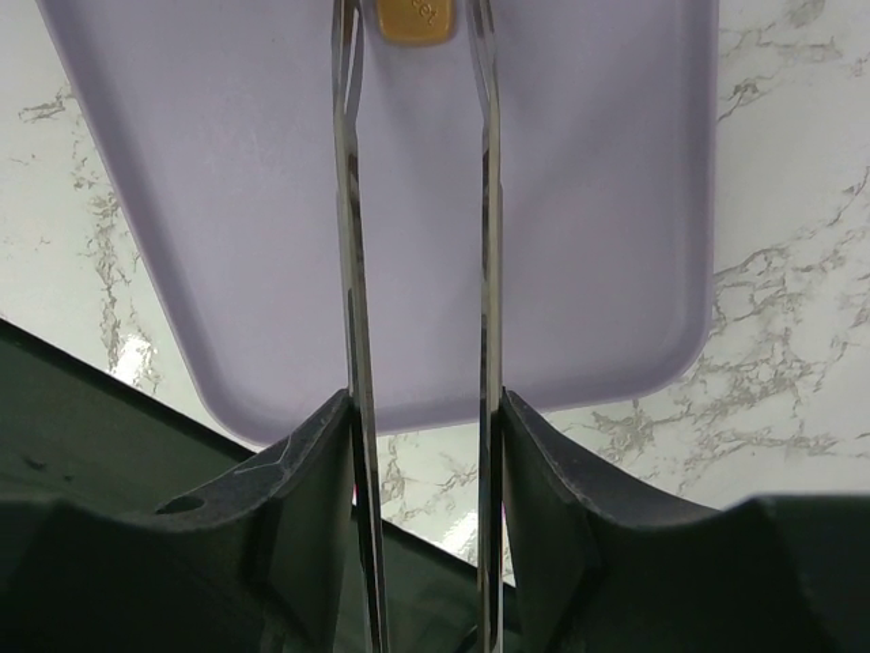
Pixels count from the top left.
1. I need the approach-axis distance from the fingertips to the metal tray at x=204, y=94. Give it in mm. Digits only.
113
2. The gripper needs to line up with the metal tray; what side-to-side move does that take in mm? Digits only. Positive means right.
-82
